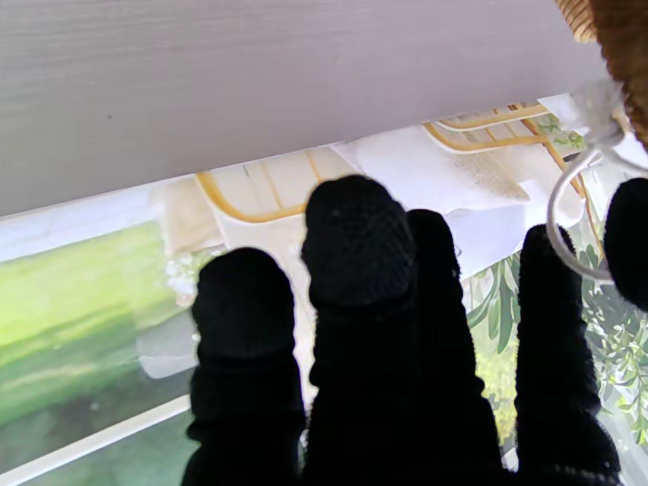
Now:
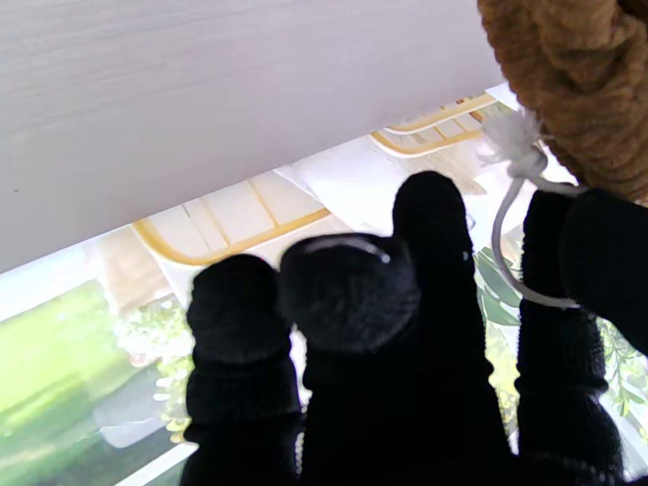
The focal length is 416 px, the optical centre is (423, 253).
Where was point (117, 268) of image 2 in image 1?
[177, 213]
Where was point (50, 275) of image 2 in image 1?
[117, 210]
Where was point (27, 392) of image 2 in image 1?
[81, 312]
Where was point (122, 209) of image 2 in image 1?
[191, 158]
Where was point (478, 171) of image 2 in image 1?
[522, 177]
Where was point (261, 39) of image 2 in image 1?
[349, 6]
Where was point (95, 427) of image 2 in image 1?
[135, 355]
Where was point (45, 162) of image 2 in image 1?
[140, 93]
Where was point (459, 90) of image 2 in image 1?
[515, 96]
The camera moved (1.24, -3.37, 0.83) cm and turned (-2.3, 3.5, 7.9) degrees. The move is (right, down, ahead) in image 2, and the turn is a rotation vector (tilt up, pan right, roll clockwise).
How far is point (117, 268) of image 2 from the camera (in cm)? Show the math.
Match in image 1: (177, 213)
Lens distortion: small
Corrected for the turn = (177, 213) rotated by (2.3, -3.5, -7.9) degrees = (136, 232)
Parallax in y = 232 - 268 = -36 px
Pixels from centre = 232 - 253 = -21 px
Depth = (focal length * move down - pixels from centre * move ahead) / parallax = (416 * (-3.37) - (-21) * 0.83) / (-36) = (-1401.92 - (-17.43)) / (-36) = -1384.49 / (-36) = 38.5 cm
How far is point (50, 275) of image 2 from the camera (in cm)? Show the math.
Match in image 1: (117, 210)
Lens distortion: small
Corrected for the turn = (117, 210) rotated by (2.3, -3.5, -7.9) degrees = (71, 237)
Parallax in y = 237 - 275 = -38 px
Pixels from centre = 237 - 253 = -16 px
Depth = (focal length * move down - pixels from centre * move ahead) / parallax = (416 * (-3.37) - (-16) * 0.83) / (-38) = (-1401.92 - (-13.28)) / (-38) = -1388.64 / (-38) = 36.5 cm
